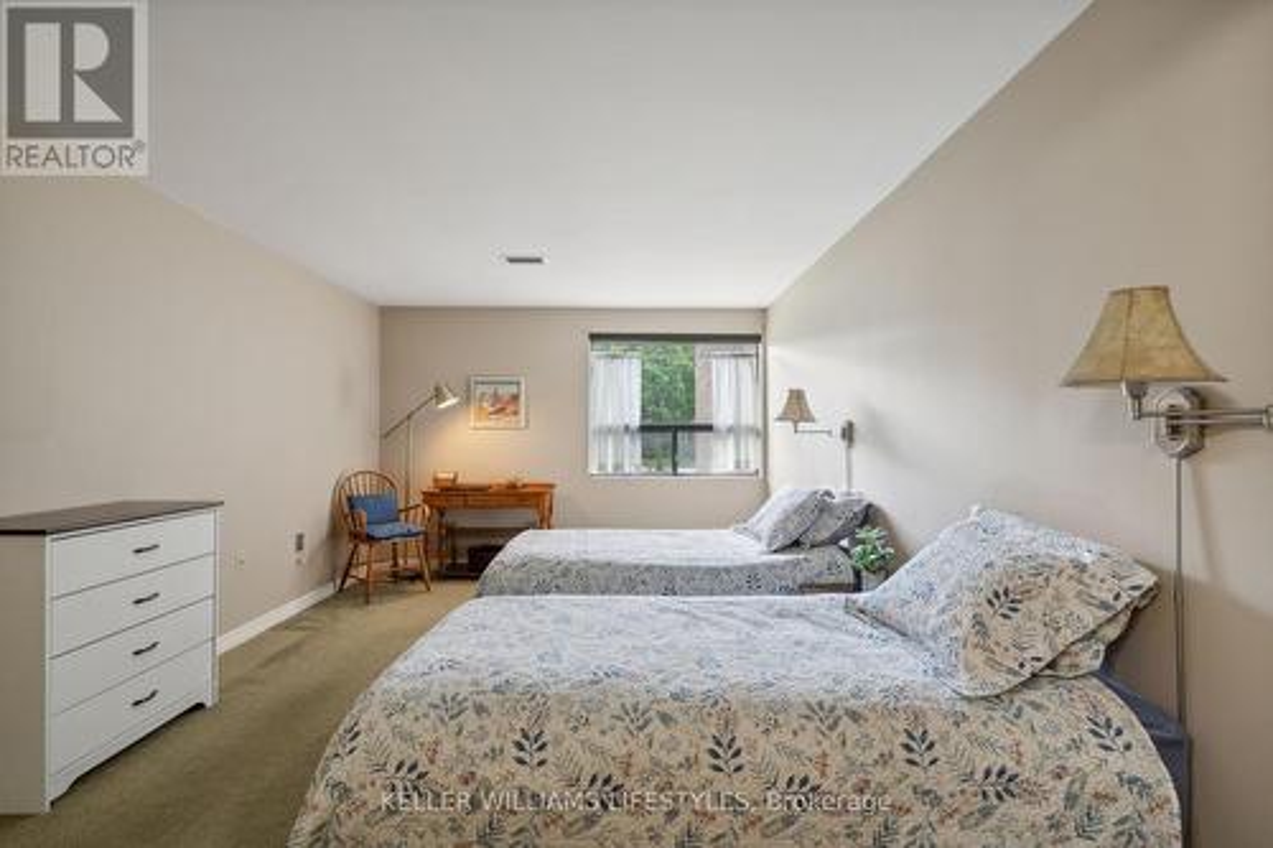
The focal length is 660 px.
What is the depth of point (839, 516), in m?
3.48
